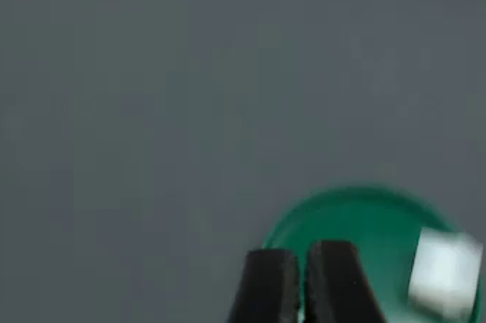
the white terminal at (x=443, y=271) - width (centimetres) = 2.4
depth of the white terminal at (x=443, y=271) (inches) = 13.2
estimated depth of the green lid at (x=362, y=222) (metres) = 0.353
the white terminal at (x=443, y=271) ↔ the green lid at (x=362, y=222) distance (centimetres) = 3.7
